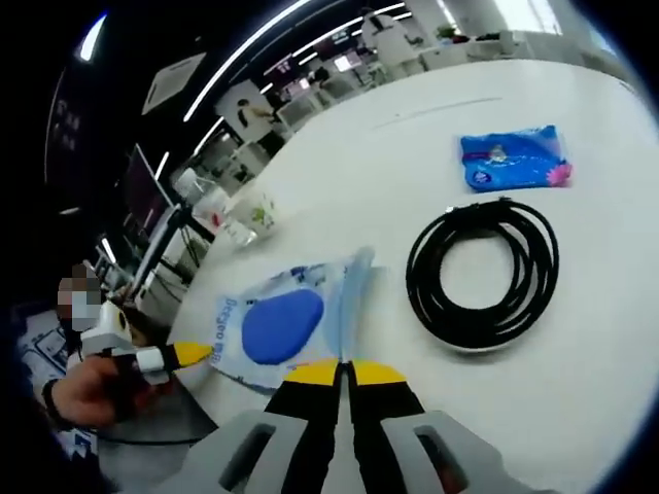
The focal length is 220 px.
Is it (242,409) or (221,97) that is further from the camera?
(221,97)

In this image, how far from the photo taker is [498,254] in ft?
0.436

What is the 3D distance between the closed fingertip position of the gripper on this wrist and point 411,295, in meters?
0.048

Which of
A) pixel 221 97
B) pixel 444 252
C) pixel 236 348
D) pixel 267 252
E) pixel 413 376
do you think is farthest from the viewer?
pixel 221 97

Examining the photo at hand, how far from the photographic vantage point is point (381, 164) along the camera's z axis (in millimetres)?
296

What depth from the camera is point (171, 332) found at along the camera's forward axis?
1.287 feet

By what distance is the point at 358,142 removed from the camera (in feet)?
1.300

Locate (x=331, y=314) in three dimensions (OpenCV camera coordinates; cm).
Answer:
(-0.7, 4.5, 16.5)

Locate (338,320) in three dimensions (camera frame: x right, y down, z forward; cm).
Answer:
(-0.1, 4.7, 15.5)

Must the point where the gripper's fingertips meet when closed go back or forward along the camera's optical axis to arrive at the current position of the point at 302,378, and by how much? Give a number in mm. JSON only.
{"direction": "back", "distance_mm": 46}

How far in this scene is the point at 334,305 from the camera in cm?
17.2

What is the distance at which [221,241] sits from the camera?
0.495 m

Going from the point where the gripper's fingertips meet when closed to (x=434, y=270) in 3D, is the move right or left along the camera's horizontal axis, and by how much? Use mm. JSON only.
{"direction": "right", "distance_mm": 58}

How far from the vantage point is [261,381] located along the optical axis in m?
0.169

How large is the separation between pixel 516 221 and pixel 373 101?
68.3 cm

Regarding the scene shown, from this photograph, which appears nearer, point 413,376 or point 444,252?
point 413,376

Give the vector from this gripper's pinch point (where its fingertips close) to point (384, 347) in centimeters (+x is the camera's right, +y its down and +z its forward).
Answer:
(2.1, 1.0, 1.7)

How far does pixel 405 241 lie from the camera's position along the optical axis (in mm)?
192

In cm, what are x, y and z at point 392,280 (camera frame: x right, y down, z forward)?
(4.4, 2.0, 17.5)

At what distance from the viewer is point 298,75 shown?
2407 mm

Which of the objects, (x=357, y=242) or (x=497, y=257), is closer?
(x=497, y=257)

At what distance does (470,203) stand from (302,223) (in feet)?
0.726

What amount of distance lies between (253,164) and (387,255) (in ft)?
12.612

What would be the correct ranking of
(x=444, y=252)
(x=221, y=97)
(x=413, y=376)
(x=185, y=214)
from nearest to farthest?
(x=413, y=376) → (x=444, y=252) → (x=185, y=214) → (x=221, y=97)

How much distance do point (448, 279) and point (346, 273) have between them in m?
0.084

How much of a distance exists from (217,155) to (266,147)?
1.764 meters

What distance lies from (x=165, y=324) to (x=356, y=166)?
166.9 cm
